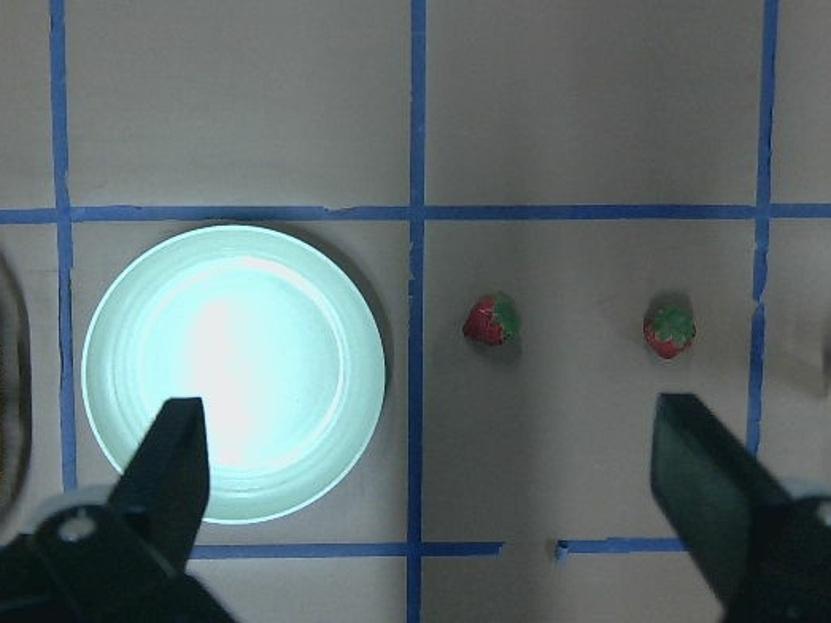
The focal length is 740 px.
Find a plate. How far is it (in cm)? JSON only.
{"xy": [237, 317], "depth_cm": 50.1}
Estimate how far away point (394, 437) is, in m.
0.517
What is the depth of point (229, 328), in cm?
50.1
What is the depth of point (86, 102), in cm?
49.6
